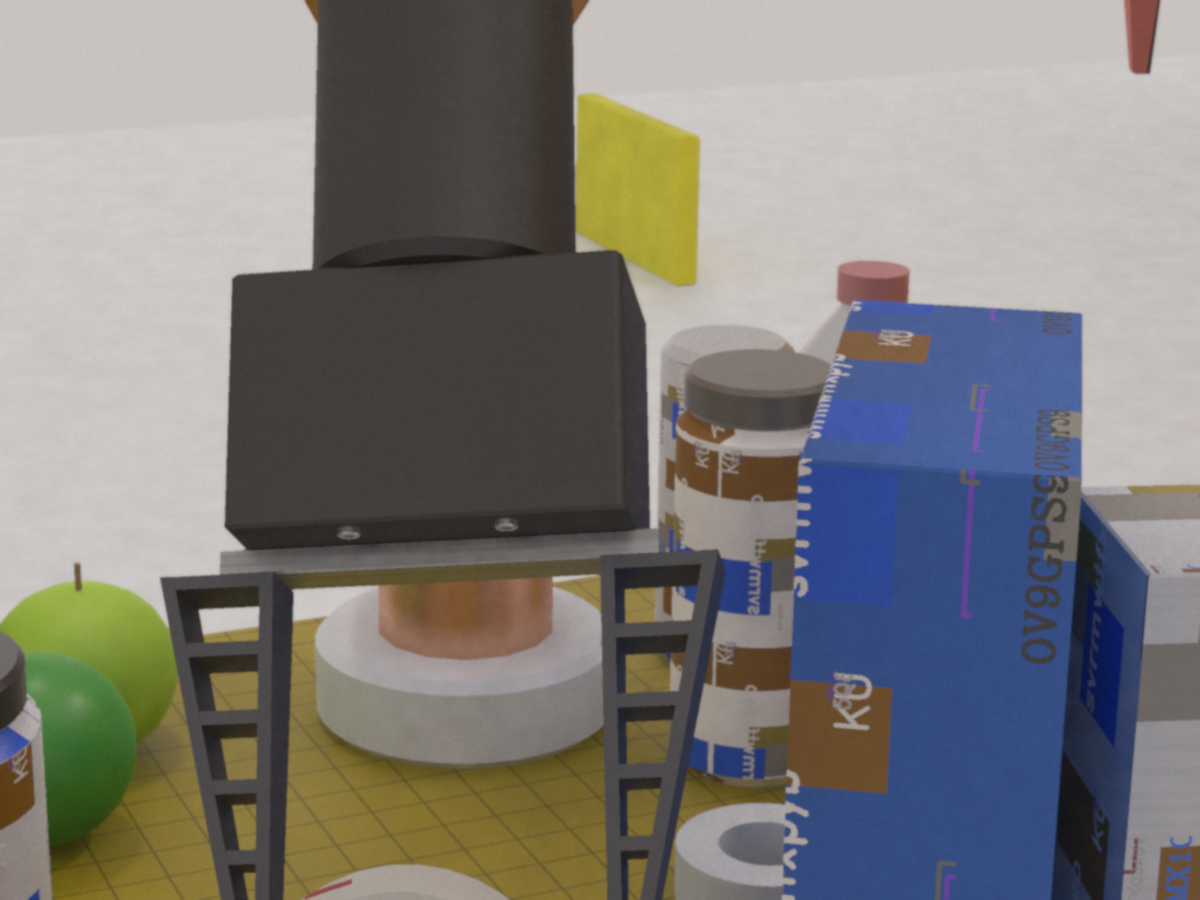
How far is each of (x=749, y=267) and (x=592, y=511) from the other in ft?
12.65

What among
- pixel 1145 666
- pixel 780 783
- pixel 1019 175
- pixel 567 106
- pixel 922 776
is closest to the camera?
pixel 567 106

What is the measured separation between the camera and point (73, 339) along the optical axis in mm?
3901

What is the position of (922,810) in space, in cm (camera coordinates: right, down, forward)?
(7.9, 8.8, 63.5)

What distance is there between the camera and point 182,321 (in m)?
4.00

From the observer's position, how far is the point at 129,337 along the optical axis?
3915mm

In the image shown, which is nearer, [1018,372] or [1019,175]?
[1018,372]

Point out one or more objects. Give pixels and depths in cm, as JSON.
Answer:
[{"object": "jar", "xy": [755, 541], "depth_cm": 90.8}]

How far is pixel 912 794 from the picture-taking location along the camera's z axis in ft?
2.08

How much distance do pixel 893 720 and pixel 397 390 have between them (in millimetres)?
158

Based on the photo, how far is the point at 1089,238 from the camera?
15.115 feet

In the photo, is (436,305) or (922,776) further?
(922,776)

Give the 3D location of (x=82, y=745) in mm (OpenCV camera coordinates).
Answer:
(-172, 98, 862)

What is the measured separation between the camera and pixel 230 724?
0.55 meters

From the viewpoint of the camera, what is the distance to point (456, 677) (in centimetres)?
94.8

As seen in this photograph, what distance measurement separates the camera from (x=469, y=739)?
0.95m

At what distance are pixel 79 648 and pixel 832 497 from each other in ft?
1.31

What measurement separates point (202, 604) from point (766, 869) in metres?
0.32
